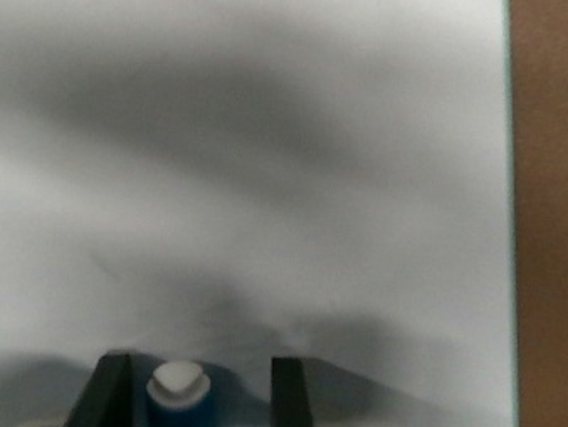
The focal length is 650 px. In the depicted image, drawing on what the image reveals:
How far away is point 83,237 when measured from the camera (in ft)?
0.494

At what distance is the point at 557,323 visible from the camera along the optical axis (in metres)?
0.168

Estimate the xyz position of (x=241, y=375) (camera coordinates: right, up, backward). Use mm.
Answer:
(-11, -40, -164)

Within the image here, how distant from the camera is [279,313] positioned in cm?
16.0

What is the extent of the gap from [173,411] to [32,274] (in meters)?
0.046

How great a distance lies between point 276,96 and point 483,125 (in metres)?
0.048

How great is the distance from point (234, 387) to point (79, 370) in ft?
0.126

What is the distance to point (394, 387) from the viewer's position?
169 millimetres

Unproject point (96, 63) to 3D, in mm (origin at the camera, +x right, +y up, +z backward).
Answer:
(-41, 33, -139)

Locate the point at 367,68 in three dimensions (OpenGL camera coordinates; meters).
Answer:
(0.018, 0.032, -0.144)

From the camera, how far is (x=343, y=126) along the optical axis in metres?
0.147

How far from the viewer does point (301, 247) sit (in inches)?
6.11

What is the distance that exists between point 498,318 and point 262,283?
5.9 cm

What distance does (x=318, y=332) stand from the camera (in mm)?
162

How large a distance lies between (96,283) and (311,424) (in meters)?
0.060

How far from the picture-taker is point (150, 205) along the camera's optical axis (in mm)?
149

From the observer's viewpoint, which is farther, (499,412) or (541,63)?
(499,412)

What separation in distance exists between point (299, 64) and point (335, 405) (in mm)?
86

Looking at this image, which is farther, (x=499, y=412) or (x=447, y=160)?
(x=499, y=412)

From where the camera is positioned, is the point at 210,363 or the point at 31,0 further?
the point at 210,363

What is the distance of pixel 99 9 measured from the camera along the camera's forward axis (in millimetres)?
135
